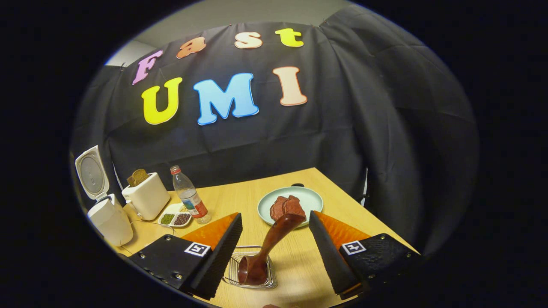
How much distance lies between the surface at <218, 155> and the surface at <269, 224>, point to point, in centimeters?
Somewhere around 58.5cm.

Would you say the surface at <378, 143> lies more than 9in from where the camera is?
yes

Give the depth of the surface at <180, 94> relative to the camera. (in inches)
I'd estimate 25.0in.

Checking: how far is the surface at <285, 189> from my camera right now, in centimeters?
Its depth is about 49.3cm.

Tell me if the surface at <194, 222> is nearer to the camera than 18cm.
no

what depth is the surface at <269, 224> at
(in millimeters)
Roughly 351mm from the viewpoint.

